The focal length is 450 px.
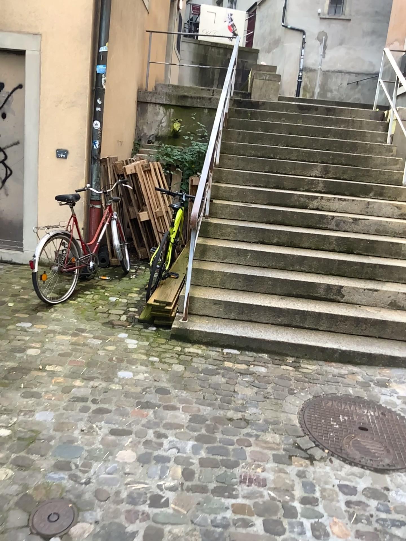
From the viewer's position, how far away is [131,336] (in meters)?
3.51

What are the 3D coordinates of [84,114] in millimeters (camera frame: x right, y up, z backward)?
(-1200, 1535, -4586)

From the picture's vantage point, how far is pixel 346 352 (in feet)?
11.6

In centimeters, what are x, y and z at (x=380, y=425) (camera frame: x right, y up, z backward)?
(107, -96, -270)

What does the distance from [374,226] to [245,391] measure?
268 cm

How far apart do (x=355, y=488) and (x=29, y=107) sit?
444 centimetres

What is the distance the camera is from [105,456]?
7.16ft

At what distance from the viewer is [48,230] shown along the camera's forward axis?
4.83 metres

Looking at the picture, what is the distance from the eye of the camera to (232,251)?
4.39m

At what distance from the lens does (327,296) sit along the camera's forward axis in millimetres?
4008

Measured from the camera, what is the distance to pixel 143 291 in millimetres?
3850

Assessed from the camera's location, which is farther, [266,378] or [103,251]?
[103,251]

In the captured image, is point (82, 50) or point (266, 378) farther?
point (82, 50)

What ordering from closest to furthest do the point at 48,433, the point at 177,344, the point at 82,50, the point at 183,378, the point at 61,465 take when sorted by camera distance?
the point at 61,465 < the point at 48,433 < the point at 183,378 < the point at 177,344 < the point at 82,50

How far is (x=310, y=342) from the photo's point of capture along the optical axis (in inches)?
139

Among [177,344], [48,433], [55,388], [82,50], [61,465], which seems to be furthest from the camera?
[82,50]

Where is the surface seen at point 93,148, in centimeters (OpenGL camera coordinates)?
(-115, 123, -474)

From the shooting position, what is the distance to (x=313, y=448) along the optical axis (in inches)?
95.0

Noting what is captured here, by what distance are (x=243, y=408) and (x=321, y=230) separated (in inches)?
100

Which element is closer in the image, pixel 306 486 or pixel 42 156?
pixel 306 486

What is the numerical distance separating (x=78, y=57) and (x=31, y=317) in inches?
104

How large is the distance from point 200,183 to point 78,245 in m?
1.38

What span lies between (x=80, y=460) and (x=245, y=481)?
2.58ft
